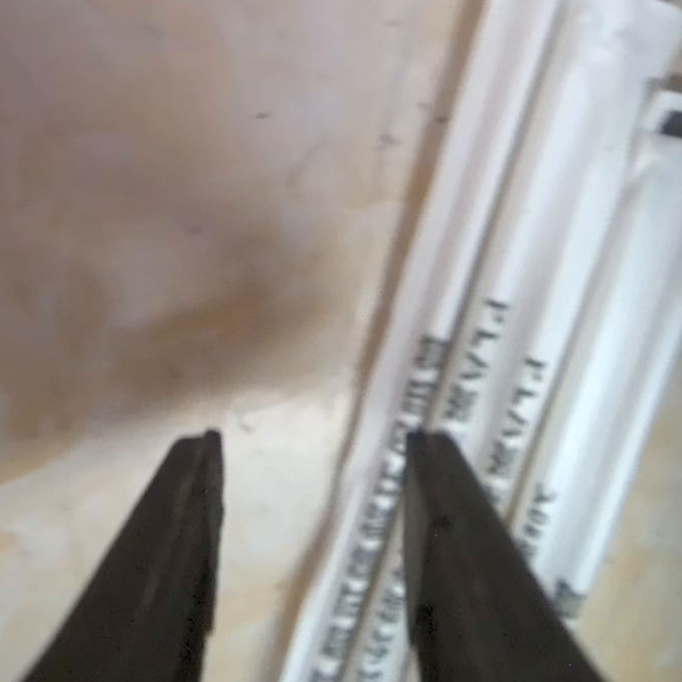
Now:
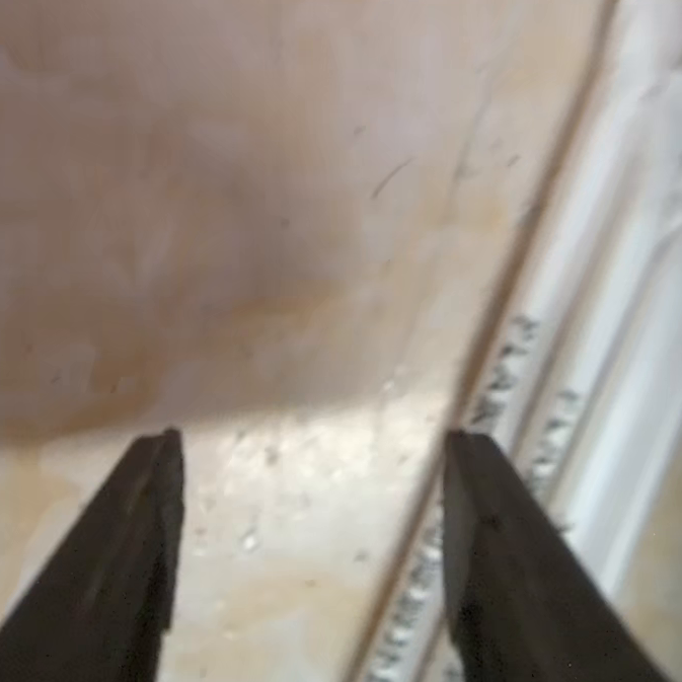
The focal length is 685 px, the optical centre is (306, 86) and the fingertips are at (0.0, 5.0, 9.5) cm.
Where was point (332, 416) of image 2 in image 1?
[279, 422]
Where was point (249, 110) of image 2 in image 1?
[133, 114]
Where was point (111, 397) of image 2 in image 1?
[34, 441]
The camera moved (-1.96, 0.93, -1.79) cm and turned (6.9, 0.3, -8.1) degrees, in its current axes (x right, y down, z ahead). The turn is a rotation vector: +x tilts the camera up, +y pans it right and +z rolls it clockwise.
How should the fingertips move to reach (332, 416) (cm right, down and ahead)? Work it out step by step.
Same point in image 1: (279, 422)
Lens distortion: small
With the camera's turn undone = (279, 422) rotated by (-6.9, -0.3, 8.1) degrees = (217, 523)
Parallax in x = 217 - 332 = -115 px
Pixels from centre = 217 - 306 = -89 px
Depth = (focal length · move right - pixels from centre · move ahead) / parallax = (685 · (-1.96) - (-89) · (-1.79)) / (-115) = (-1342.6 - 159.31) / (-115) = -1501.91 / (-115) = 13.1 cm
Right of the camera ≈ 0.5 cm
Down from the camera ≈ 5.9 cm
From the fingertips = (right, down, depth) - fingertips = (0.5, 5.9, 13.1) - (0.0, 5.0, 9.5) = (0.5, 0.9, 3.6) cm
Is that point where the fingertips would close? no
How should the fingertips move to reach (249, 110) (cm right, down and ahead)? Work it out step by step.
Same point in image 1: (133, 114)
Lens distortion: small
With the camera's turn undone = (133, 114) rotated by (-6.9, -0.3, 8.1) degrees = (119, 172)
Parallax in x = 119 - 249 = -130 px
Pixels from centre = 119 - 306 = -187 px
Depth = (focal length · move right - pixels from centre · move ahead) / parallax = (685 · (-1.96) - (-187) · (-1.79)) / (-130) = (-1342.6 - 334.73) / (-130) = -1677.33 / (-130) = 12.9 cm
Right of the camera = (x - centre x) · depth / focal length = (249 - 306) · 12.9 / 685 = -1.1 cm
Down from the camera = (y - centre y) · depth / focal length = (110 - 86) · 12.9 / 685 = 0.5 cm
From the fingertips = (right, down, depth) - fingertips = (-1.1, 0.5, 12.9) - (0.0, 5.0, 9.5) = (-1.1, -4.5, 3.4) cm
Is that point where the fingertips would close? no
